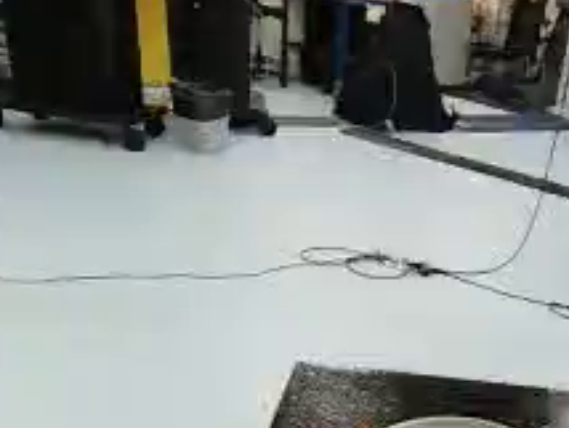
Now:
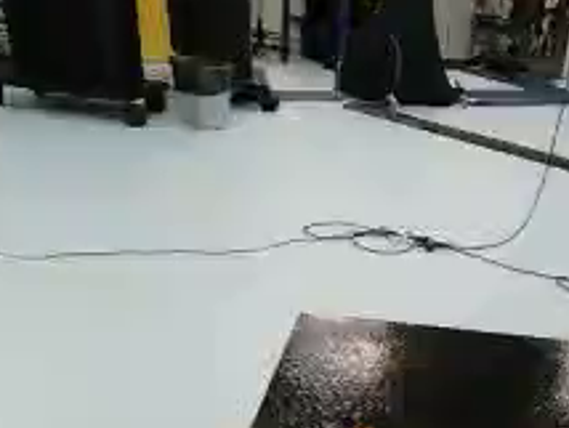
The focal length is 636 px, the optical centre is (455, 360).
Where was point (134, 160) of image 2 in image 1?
[132, 184]
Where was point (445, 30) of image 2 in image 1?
[441, 57]
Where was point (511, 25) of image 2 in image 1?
[506, 52]
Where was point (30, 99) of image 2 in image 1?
[30, 123]
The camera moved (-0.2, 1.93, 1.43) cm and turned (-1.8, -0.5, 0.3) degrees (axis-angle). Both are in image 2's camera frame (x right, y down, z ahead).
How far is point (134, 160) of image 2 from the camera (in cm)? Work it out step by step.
Same point in image 1: (132, 184)
Lens distortion: small
Without the rotation = (132, 184) rotated by (1.8, 0.5, -0.3) degrees = (135, 165)
Disparity in y = 165 - 160 = 5 px, too small to triangulate
Depth by eye ≈ 318.4 cm
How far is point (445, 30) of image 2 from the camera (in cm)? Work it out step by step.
Same point in image 1: (441, 57)
Lens distortion: small
Without the rotation = (441, 57) rotated by (1.8, 0.5, -0.3) degrees = (445, 32)
Disparity in y = 32 - 30 = 2 px, too small to triangulate
Depth by eye ≈ 708.5 cm
